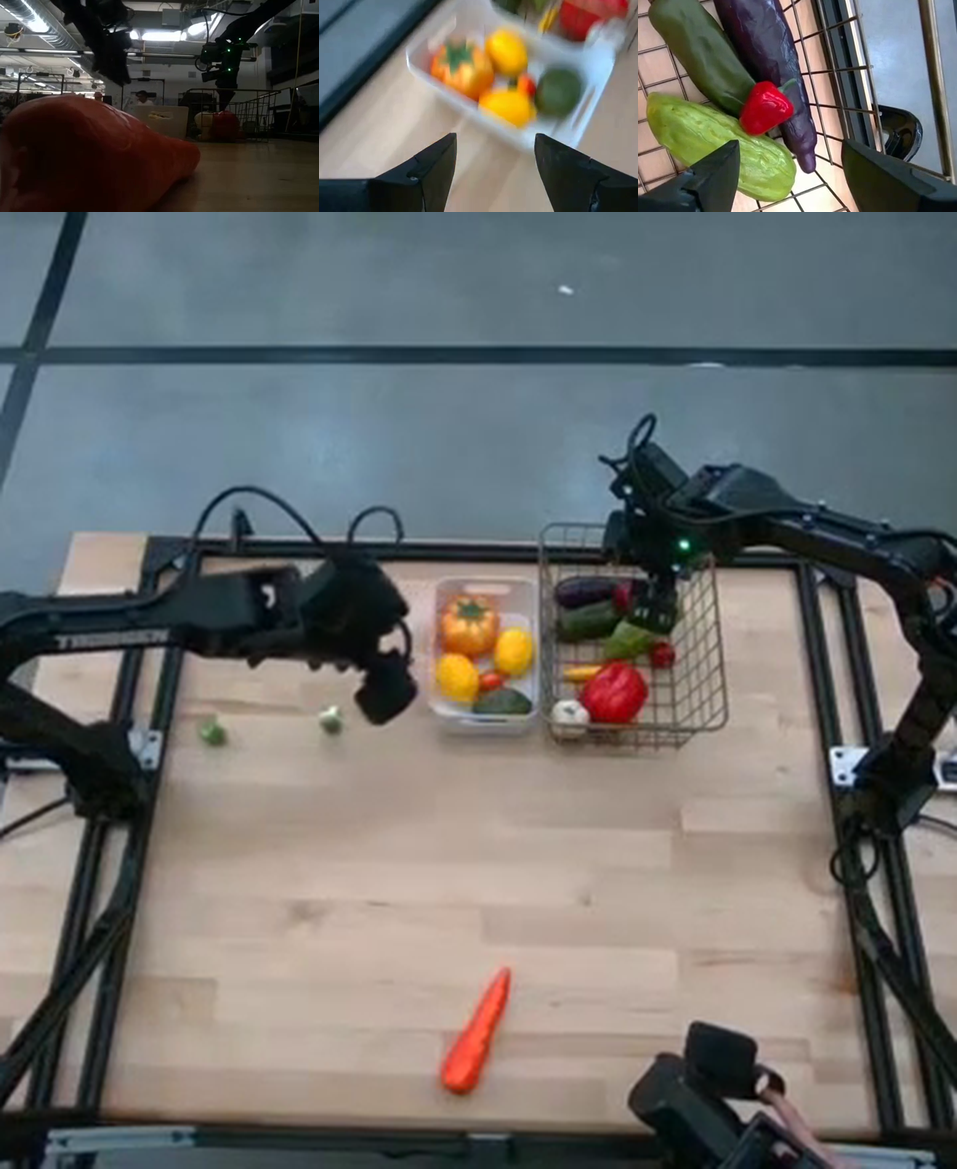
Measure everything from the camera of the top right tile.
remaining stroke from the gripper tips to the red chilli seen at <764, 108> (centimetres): 3.8
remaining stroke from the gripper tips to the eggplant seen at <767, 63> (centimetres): 6.4
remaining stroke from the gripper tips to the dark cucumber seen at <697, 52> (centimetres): 5.9
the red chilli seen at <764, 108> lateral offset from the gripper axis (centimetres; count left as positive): +1.2
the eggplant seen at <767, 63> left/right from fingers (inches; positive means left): +0.4
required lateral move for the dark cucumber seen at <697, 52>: left
